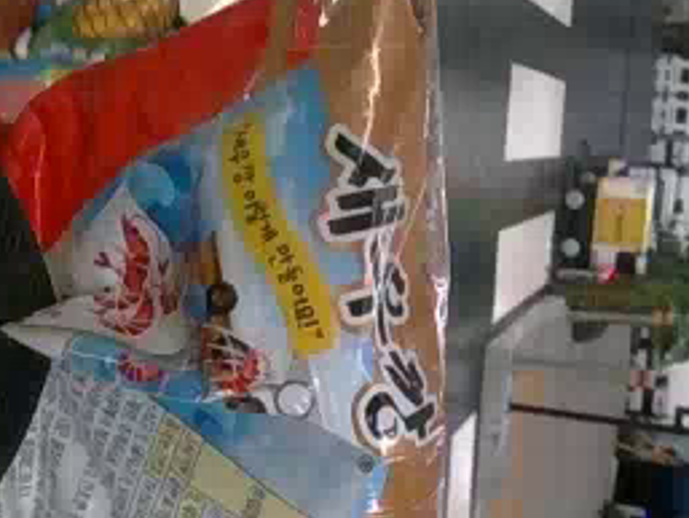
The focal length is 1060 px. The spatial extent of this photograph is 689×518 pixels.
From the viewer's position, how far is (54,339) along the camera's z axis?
159mm

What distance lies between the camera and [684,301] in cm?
756.7

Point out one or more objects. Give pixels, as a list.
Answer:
- Saewookkang bag (258,299)

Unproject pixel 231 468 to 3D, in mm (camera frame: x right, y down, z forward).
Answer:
(-17, 32, 161)

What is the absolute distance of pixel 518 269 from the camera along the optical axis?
20.943 feet

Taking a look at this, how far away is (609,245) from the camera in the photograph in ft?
25.182

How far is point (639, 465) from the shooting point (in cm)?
884.3

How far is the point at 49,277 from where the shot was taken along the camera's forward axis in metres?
0.165

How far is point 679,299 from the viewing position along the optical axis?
7.581 meters

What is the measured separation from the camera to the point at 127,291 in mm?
161

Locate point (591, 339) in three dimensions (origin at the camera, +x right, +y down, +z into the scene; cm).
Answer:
(186.5, 61.3, 788.1)
